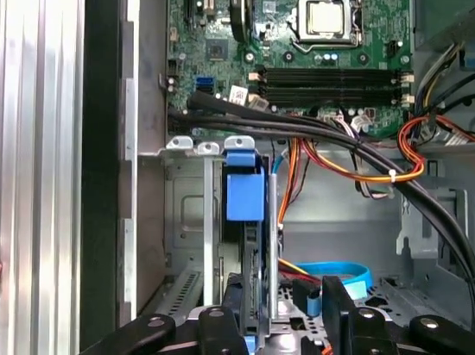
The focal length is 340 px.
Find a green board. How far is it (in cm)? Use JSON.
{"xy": [205, 49], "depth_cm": 33.8}
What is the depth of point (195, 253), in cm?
34.3
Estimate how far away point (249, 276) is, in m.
0.195
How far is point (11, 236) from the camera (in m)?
0.342
